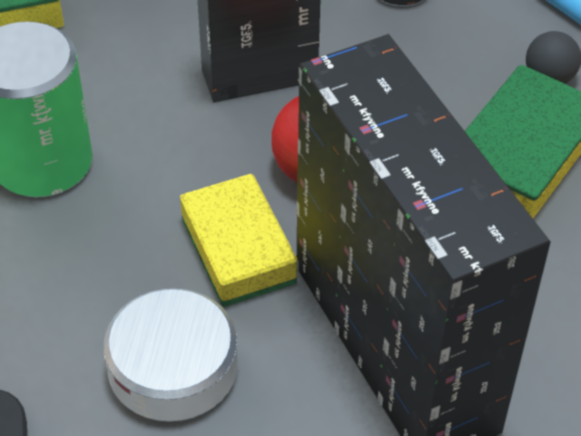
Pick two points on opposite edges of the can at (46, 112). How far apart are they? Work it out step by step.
True size: about 12.5 cm
Opposite edges: (46, 24), (46, 196)
Size in the image = 196 - 24 = 172 px
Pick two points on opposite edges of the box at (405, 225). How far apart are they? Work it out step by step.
True size: about 23.8 cm
Opposite edges: (304, 62), (511, 397)
Size in the image = sqrt((511 - 304)^2 + (397 - 62)^2) = 394 px
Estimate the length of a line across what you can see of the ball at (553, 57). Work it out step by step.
True size: about 3.5 cm
Opposite edges: (546, 74), (565, 33)
Size in the image = sqrt((565 - 546)^2 + (74 - 33)^2) = 45 px
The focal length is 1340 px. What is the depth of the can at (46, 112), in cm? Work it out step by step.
Depth = focal length * true size / size in the image = 1340 * 12.5 / 172 = 97.4 cm
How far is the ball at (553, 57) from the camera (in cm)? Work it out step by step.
Depth = focal length * true size / size in the image = 1340 * 3.5 / 45 = 104.2 cm
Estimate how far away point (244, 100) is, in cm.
103.4
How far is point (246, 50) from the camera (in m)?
0.999
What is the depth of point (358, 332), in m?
0.852
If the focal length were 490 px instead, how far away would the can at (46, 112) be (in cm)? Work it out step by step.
Depth = focal length * true size / size in the image = 490 * 12.5 / 172 = 35.6 cm
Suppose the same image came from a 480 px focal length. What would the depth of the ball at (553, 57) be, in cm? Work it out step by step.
Depth = focal length * true size / size in the image = 480 * 3.5 / 45 = 37.3 cm
